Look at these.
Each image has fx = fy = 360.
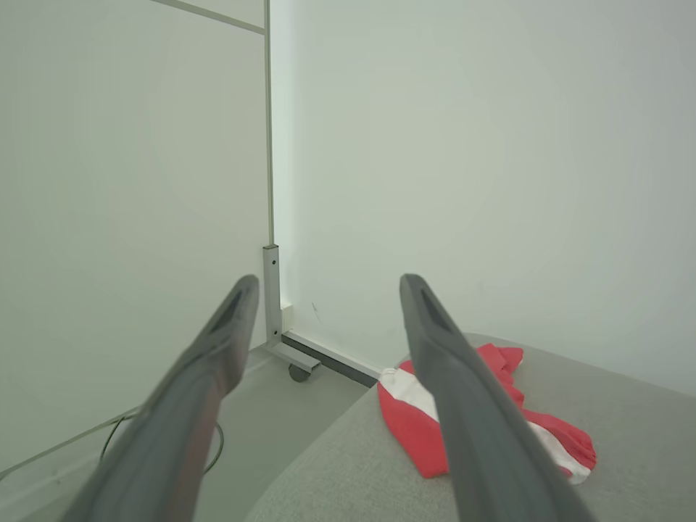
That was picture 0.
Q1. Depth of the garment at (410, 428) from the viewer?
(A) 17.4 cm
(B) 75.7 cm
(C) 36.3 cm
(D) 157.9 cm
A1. C

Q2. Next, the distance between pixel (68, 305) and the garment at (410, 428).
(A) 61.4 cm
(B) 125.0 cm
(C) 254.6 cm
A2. A

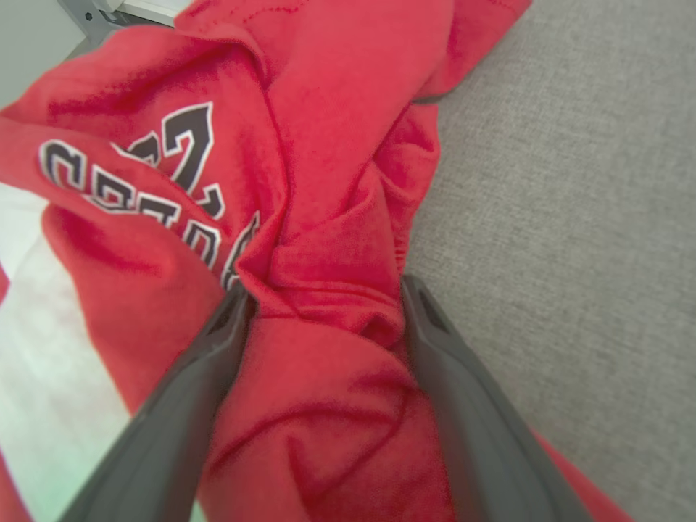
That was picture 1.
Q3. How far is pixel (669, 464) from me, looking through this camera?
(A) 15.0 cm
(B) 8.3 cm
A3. B

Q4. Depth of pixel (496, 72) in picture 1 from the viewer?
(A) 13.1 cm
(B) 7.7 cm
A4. A

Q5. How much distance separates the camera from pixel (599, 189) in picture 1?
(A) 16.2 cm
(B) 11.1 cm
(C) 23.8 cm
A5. B

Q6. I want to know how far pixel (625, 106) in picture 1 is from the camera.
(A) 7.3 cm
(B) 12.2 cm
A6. B

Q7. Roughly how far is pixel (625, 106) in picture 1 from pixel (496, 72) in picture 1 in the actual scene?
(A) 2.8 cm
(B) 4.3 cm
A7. B

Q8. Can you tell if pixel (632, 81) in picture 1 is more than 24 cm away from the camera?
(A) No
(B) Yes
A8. A

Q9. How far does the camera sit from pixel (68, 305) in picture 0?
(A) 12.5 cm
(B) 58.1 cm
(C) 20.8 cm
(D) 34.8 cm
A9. B

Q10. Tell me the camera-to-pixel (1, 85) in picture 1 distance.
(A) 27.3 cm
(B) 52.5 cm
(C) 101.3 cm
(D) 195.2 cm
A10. B

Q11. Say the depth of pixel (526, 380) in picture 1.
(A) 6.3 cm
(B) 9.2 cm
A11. B

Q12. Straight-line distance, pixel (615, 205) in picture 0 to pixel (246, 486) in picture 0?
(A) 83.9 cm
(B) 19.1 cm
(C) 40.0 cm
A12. A

